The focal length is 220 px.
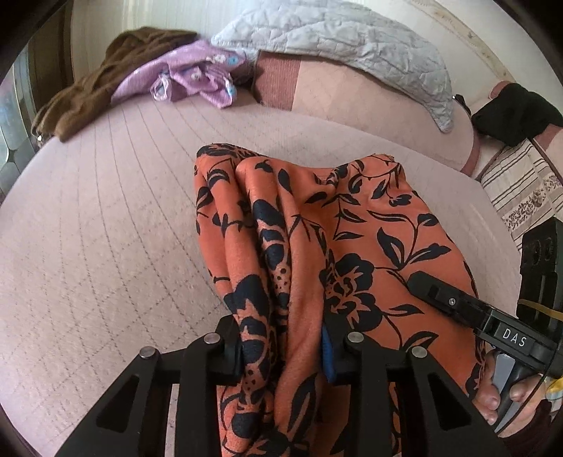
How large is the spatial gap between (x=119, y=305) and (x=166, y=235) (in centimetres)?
8.1

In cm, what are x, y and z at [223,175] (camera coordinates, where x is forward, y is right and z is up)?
(12.5, -3.5, 4.1)

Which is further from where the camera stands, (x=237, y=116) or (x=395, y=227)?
(x=237, y=116)

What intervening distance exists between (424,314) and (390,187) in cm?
13.2

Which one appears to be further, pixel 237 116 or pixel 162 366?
pixel 237 116

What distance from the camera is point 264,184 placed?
118 mm

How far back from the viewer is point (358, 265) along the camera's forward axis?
0.14 meters

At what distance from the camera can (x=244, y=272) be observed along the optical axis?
0.300 feet

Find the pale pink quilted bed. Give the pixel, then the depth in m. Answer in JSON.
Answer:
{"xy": [106, 229], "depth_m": 0.173}

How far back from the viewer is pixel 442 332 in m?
0.11

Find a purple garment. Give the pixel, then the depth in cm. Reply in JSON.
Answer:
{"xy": [190, 74], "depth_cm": 29.8}

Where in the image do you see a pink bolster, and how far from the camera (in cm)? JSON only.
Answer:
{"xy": [352, 98], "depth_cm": 41.4}

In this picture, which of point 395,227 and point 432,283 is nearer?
point 432,283

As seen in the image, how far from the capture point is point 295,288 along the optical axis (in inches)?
3.66

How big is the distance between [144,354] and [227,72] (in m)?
0.47

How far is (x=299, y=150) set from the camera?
317 millimetres

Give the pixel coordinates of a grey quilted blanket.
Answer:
(352, 42)

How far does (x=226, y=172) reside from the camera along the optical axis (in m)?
0.13

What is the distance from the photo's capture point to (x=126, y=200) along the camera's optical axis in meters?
0.20

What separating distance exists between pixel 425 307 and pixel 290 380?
110mm

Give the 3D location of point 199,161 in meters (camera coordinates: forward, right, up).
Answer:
(0.147, -0.061, 0.061)
